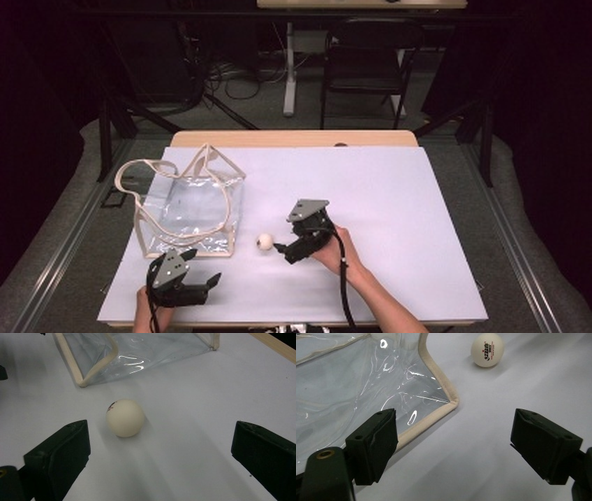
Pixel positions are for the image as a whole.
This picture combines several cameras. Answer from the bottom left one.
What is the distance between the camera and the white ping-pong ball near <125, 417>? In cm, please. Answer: 14.3 centimetres
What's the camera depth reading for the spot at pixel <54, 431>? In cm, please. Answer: 16.6 centimetres
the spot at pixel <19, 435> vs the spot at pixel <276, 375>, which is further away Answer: the spot at pixel <276, 375>
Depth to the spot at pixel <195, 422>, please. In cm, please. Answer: 18.7 centimetres
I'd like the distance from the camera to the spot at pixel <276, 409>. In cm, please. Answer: 21.0 centimetres
